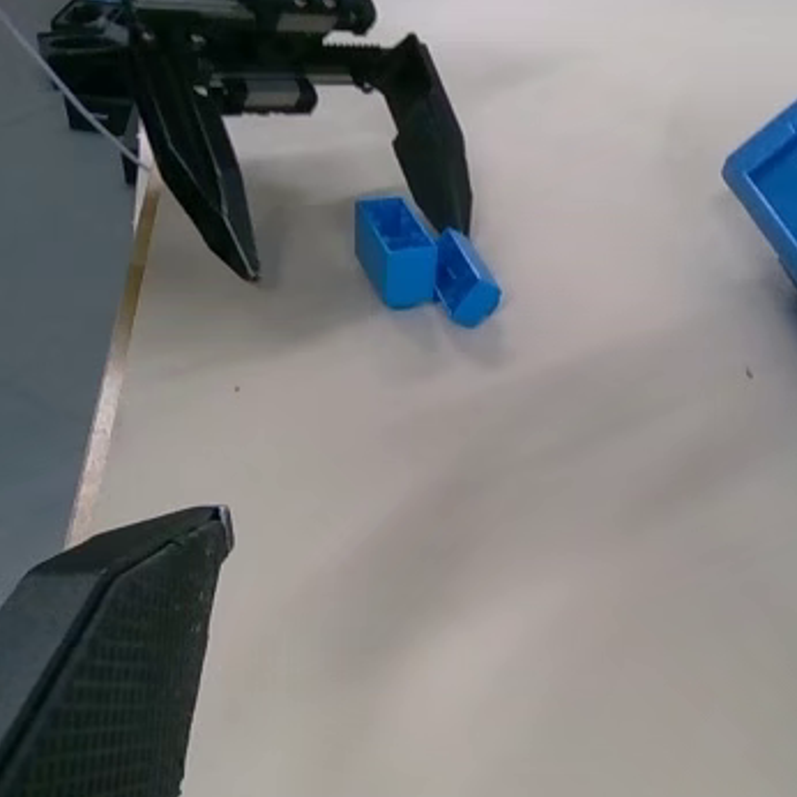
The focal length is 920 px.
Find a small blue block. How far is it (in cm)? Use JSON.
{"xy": [395, 245], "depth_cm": 27.2}
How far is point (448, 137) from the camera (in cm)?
30.4
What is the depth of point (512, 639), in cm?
19.9
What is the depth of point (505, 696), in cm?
18.8
